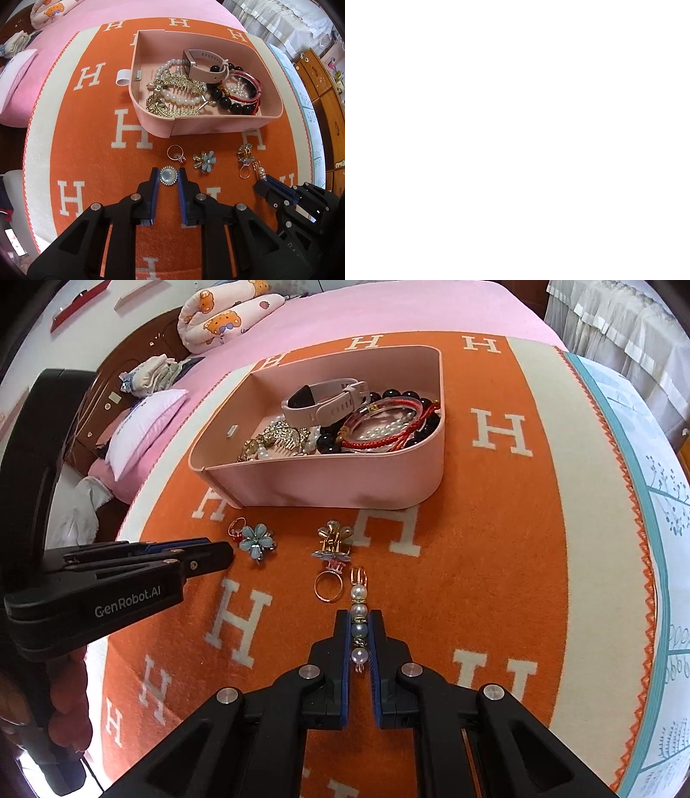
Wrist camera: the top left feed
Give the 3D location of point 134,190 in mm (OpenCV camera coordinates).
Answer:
(-35, 55, 122)

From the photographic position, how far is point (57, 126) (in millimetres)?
133

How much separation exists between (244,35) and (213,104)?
28.9 centimetres

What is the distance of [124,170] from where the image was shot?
0.416 feet

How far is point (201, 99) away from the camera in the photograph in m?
0.149

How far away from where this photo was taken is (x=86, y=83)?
0.155 m

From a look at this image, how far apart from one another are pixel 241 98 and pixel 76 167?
222 millimetres

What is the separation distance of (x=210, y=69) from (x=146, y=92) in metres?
0.094

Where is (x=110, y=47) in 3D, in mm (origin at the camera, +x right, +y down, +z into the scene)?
(-105, -156, 180)

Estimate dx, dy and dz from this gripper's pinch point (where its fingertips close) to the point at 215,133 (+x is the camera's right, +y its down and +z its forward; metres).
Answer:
(0.051, -0.038, 0.011)

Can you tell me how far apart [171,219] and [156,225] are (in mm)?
17

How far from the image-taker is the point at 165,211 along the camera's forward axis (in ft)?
0.386

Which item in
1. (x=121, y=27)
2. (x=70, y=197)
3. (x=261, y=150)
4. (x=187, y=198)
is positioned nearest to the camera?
(x=187, y=198)

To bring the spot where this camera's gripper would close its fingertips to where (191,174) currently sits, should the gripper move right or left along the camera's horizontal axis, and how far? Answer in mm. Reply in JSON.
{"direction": "right", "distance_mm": 23}

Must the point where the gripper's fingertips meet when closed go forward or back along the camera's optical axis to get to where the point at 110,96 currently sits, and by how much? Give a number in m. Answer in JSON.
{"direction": "forward", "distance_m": 0.020}

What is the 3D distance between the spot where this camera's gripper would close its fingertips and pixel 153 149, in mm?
26

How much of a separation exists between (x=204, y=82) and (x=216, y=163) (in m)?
0.097

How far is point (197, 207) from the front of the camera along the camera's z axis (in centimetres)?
7.0

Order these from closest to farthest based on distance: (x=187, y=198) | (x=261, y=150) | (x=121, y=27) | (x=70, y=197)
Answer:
(x=187, y=198), (x=70, y=197), (x=261, y=150), (x=121, y=27)

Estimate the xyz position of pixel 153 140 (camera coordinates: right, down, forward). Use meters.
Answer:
(-0.017, 0.005, 0.138)

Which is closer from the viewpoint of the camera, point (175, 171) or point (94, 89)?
point (175, 171)

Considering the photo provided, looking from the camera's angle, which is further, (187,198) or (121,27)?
(121,27)

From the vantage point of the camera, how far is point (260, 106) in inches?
6.23

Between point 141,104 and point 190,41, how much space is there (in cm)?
11.0

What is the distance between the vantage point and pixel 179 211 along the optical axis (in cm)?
11.8

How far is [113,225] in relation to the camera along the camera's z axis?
1.97 inches

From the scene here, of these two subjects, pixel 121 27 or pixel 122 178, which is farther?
pixel 121 27
